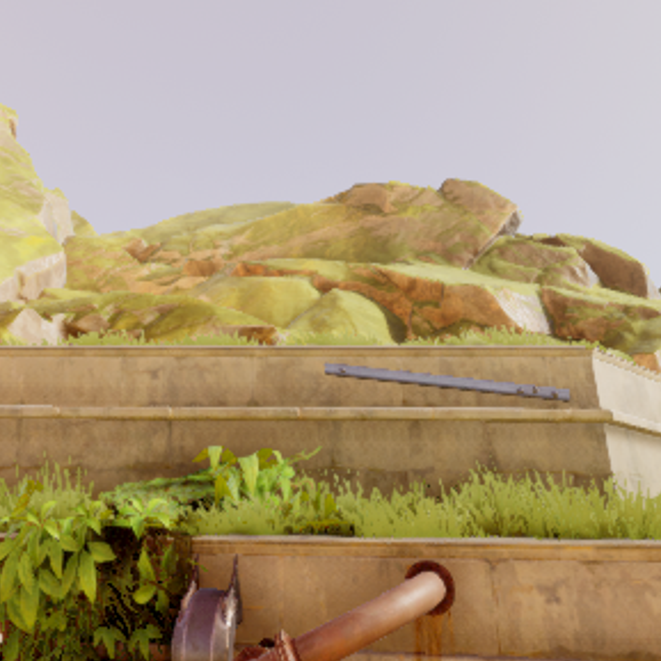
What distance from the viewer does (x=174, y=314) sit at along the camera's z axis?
10.7 m

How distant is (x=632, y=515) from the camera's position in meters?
4.54

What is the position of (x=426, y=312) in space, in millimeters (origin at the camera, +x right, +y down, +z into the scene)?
(1757, -459, 14532)

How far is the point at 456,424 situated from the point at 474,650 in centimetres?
246

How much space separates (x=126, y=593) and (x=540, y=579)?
2196 millimetres

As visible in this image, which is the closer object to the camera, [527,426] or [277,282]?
[527,426]

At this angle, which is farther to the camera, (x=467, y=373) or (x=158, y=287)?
(x=158, y=287)

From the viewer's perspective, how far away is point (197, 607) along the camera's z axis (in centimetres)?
403

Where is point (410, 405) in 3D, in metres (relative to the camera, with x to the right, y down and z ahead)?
(0.62, 0.58, 6.38)

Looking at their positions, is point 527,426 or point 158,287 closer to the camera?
point 527,426

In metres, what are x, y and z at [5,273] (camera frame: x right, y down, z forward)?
(-7.28, -1.30, 15.54)

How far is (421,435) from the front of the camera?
20.7ft

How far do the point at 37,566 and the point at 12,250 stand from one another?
13.8m

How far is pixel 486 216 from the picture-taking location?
18.6 m

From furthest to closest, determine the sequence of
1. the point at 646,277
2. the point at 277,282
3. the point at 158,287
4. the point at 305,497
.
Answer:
the point at 646,277, the point at 158,287, the point at 277,282, the point at 305,497

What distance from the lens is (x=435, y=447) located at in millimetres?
6309

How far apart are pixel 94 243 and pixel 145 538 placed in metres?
16.4

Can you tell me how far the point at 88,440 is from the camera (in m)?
6.11

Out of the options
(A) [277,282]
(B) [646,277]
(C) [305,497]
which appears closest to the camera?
(C) [305,497]

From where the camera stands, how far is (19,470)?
601cm

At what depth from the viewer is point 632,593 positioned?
4.08 meters

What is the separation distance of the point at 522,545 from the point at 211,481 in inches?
91.5

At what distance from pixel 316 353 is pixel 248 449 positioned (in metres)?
0.99
